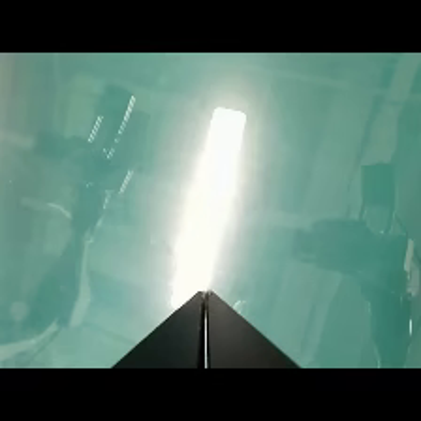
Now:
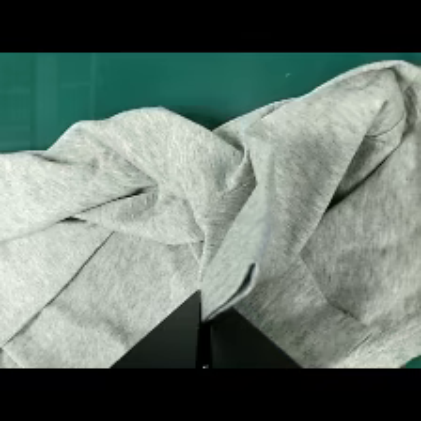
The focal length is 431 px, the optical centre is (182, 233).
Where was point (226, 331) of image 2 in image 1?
on the gripper
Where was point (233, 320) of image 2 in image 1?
on the gripper
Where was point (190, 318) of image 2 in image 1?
on the gripper
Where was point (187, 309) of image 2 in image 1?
on the gripper
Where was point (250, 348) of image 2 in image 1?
on the gripper
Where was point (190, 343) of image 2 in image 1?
on the gripper
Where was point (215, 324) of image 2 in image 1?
on the gripper
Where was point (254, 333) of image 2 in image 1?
on the gripper
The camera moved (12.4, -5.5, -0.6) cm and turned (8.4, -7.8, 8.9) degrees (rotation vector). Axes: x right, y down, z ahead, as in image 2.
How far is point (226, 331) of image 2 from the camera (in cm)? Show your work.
Match in image 1: it moves with the camera, so can't triangulate
Estimated depth ≈ 12.7 cm
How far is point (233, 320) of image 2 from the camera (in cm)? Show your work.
Match in image 1: it moves with the camera, so can't triangulate
Estimated depth ≈ 13.6 cm
